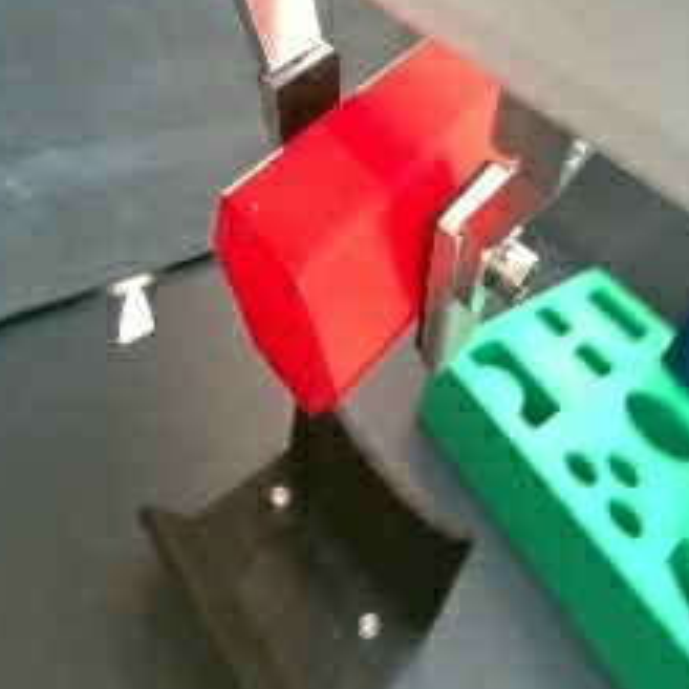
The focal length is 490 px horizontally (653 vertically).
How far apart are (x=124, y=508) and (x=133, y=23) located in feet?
0.98

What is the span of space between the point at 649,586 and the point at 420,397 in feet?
0.58

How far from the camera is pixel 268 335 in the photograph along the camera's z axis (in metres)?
0.14

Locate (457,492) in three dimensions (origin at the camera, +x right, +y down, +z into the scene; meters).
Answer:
(0.078, 0.076, 0.334)

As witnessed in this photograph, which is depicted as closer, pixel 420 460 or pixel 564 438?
pixel 564 438

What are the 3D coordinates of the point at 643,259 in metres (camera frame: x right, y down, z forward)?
(0.322, -0.069, 0.524)

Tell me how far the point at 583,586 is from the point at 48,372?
0.35m

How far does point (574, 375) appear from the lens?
35.6 centimetres

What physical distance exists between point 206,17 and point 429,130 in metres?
0.39

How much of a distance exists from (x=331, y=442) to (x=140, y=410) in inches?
5.14

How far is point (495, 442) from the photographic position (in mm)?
313

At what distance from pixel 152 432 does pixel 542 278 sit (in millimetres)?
420

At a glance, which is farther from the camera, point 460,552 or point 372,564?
point 372,564

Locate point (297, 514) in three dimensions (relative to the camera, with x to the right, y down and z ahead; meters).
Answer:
(-0.028, 0.075, 0.288)

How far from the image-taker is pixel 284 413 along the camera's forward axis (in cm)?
34.2

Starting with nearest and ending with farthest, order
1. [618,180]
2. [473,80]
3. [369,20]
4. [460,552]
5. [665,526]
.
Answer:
[473,80]
[460,552]
[665,526]
[618,180]
[369,20]

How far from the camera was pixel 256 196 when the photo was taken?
0.12 m

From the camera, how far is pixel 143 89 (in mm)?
402

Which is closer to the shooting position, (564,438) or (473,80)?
(473,80)

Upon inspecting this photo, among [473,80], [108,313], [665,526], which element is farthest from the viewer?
[108,313]

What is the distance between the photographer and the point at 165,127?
1.342ft

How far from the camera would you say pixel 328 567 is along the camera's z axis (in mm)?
272

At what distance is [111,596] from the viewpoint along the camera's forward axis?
245 millimetres
